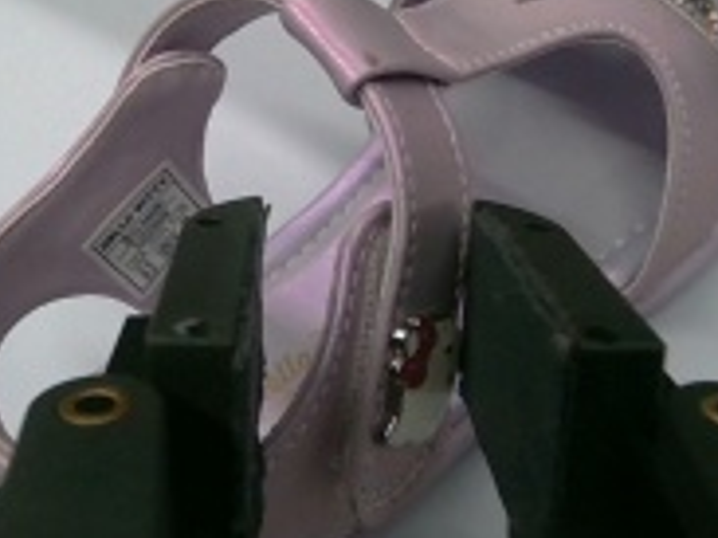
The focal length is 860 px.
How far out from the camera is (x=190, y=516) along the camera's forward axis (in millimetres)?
74

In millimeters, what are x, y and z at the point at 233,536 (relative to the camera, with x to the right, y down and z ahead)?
(-11, 23, 75)

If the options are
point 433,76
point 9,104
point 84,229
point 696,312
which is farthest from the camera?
point 9,104

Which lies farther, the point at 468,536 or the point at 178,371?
the point at 468,536

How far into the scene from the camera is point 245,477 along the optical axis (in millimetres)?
75

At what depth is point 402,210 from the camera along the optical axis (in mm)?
87

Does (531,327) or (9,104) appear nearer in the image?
(531,327)

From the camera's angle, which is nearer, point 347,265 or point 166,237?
point 347,265

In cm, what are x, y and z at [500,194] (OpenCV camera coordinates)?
(2.8, -1.5, 17.4)

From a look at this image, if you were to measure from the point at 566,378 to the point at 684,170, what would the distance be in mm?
71

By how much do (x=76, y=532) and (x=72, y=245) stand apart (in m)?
0.076

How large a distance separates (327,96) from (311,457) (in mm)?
119

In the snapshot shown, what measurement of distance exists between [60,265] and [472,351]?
65 millimetres

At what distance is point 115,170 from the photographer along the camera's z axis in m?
0.121

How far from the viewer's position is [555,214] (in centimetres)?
16.9

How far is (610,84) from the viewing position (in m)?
0.182

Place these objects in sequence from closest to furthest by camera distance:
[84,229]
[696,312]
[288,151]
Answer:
[84,229], [696,312], [288,151]

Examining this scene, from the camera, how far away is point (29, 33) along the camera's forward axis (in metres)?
0.226

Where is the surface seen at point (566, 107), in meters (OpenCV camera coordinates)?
(0.043, -0.034, 0.181)

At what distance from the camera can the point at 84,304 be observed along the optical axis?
0.567 ft

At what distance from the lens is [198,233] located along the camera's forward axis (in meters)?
0.091

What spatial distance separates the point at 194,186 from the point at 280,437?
62 millimetres
